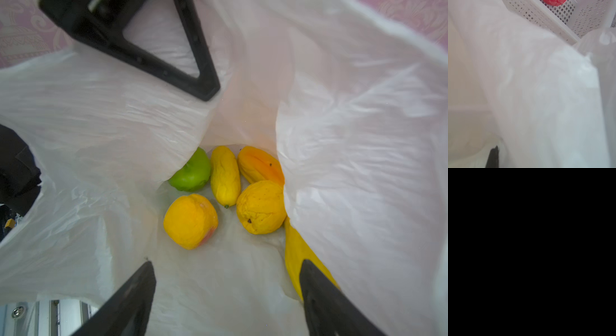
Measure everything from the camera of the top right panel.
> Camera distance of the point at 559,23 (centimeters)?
29.5
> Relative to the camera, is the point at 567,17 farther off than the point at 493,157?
yes
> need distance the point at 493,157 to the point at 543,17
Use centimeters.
28.0
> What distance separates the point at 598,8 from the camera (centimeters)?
41.6
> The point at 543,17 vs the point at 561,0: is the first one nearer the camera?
yes
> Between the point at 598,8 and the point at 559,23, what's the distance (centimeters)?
18.3
